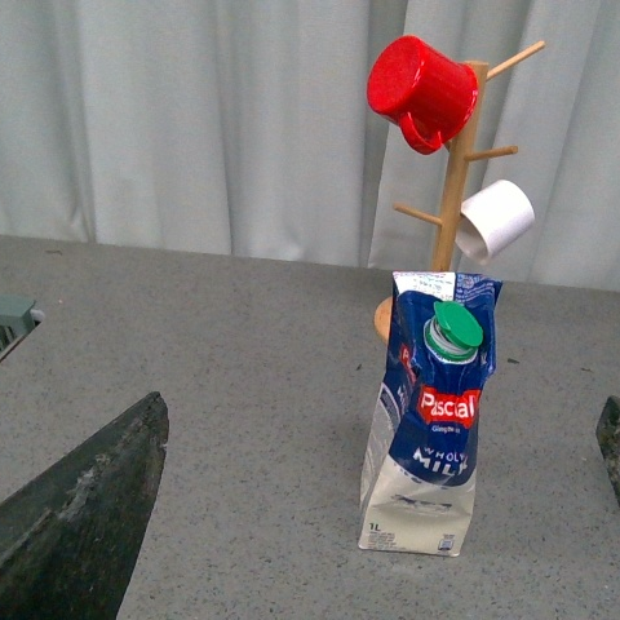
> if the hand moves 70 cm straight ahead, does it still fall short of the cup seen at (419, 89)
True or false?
false
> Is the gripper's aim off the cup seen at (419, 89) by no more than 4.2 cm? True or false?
false
